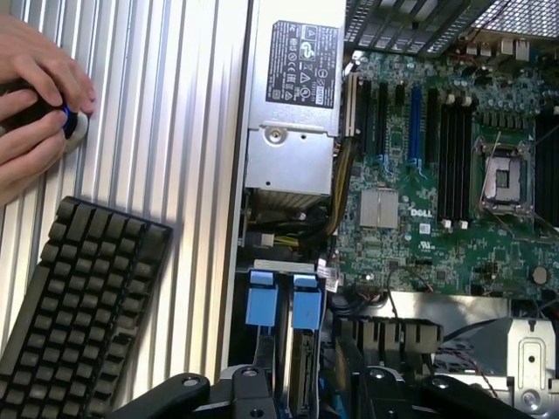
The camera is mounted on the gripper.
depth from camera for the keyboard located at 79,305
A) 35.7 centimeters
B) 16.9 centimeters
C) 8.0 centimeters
A)
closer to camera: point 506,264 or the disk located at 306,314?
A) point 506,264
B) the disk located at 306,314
B)
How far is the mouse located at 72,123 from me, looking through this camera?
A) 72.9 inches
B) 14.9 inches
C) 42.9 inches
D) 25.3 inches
B)
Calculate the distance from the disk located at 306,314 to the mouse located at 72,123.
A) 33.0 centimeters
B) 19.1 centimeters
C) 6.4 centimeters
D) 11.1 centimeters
A)
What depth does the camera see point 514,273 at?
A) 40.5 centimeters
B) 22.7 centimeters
A)
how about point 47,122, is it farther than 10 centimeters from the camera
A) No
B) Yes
B)
